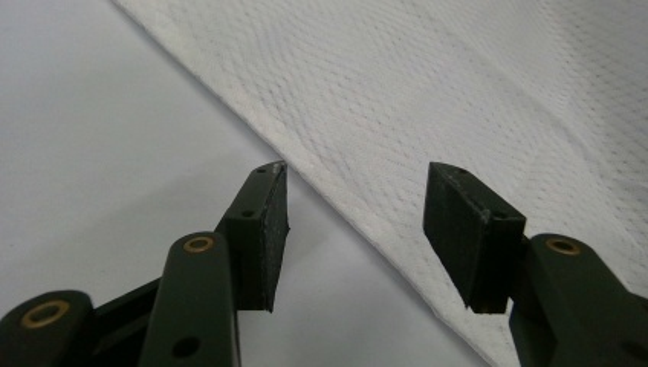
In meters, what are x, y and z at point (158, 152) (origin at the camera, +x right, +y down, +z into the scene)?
(-0.064, -0.012, 0.128)

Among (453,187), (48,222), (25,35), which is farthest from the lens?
(25,35)

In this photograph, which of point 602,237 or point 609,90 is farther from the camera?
point 609,90

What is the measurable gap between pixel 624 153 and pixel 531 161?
0.246 feet

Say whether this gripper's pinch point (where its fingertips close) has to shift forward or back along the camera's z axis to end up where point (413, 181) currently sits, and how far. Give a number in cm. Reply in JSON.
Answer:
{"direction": "forward", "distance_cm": 4.3}

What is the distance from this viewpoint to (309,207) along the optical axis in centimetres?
13.6

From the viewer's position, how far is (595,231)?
175 millimetres

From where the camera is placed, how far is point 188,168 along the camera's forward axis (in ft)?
0.42

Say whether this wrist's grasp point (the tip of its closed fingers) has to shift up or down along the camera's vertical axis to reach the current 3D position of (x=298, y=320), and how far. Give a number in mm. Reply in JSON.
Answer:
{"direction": "down", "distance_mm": 48}

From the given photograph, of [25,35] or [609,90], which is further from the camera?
[609,90]

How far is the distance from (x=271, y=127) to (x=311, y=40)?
5.7 cm

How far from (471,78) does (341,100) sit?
86mm

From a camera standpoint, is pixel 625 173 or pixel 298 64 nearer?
pixel 298 64

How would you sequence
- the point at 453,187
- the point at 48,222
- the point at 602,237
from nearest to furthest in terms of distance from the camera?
the point at 453,187 → the point at 48,222 → the point at 602,237

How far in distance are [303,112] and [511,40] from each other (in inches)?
6.29

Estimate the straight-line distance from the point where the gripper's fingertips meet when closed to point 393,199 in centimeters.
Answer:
4.2

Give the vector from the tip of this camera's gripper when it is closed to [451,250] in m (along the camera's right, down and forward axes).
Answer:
(0.023, 0.015, -0.026)

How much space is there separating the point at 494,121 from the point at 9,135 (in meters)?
0.22

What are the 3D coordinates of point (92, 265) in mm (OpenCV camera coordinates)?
(-77, 27, 109)

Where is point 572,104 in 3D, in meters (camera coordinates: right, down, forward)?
(0.158, -0.050, 0.210)

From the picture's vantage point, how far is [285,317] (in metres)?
0.12

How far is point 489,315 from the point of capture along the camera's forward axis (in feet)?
0.45

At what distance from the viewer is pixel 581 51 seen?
0.762 feet

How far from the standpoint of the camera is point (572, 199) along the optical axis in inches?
7.07

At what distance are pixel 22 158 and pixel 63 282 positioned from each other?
0.05 m

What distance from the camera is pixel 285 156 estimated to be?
0.14 m

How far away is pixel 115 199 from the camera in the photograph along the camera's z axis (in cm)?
11.8
